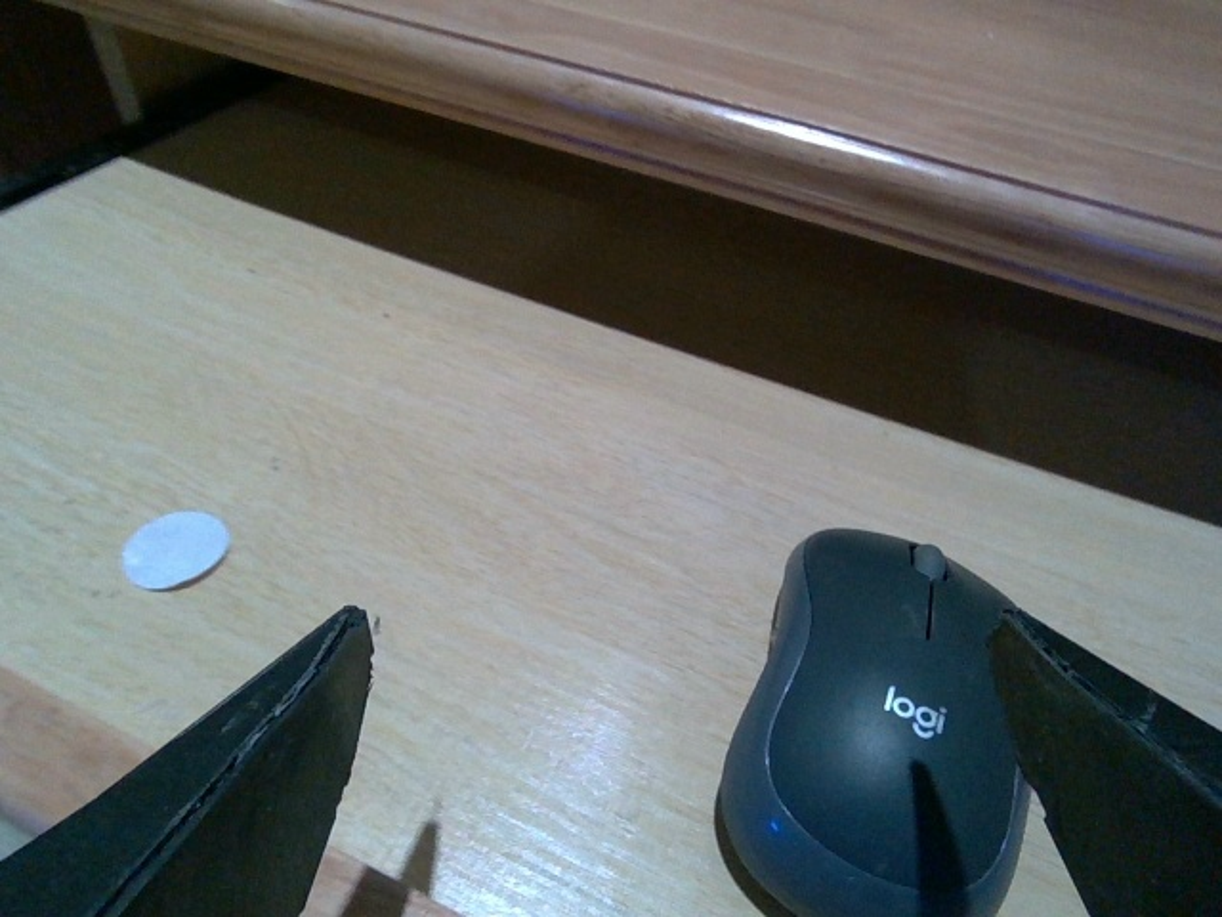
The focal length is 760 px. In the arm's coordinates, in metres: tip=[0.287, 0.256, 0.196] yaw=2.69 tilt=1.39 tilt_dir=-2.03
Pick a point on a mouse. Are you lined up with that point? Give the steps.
Mouse: pixel (879, 747)
Where the gripper would land, going straight down: (616, 876)
Gap right in the image ≈ 0.045 m
Gap up in the image ≈ 0.011 m
Image right, in the arm's axes = (cos(yaw), sin(yaw)) = (cos(2.69), sin(2.69)) = (-0.900, 0.436)
Image up, in the arm's axes = (-sin(yaw), cos(yaw)) = (-0.436, -0.900)
Move = gap right × image right + gap up × image up = 0.045 × (-0.900, 0.436) + 0.011 × (-0.436, -0.900) = (-0.045, 0.010) m
Target = tip + move = (0.287, 0.256) + (-0.045, 0.010) = (0.242, 0.266) m
Distance to move = √((-0.045)² + 0.010²) = 0.046 m
Lined up (within 0.02 m)? 0.046 ≥ 0.02, so no
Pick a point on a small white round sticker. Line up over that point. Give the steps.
Small white round sticker: pixel (178, 551)
Where the gripper would land, going straight down: (616, 876)
Gap right in the image ≈ -0.114 m
Gap up in the image ≈ 0.069 m
Image right, in the arm's axes = (cos(yaw), sin(yaw)) = (cos(2.69), sin(2.69)) = (-0.900, 0.436)
Image up, in the arm's axes = (-sin(yaw), cos(yaw)) = (-0.436, -0.900)
Move = gap right × image right + gap up × image up = -0.114 × (-0.900, 0.436) + 0.069 × (-0.436, -0.900) = (0.073, -0.112) m
Target = tip + move = (0.287, 0.256) + (0.073, -0.112) = (0.360, 0.144) m
Distance to move = √(0.073² + (-0.112)²) = 0.134 m
Lined up to begin with (within 0.02 m)? 0.134 ≥ 0.02, so no
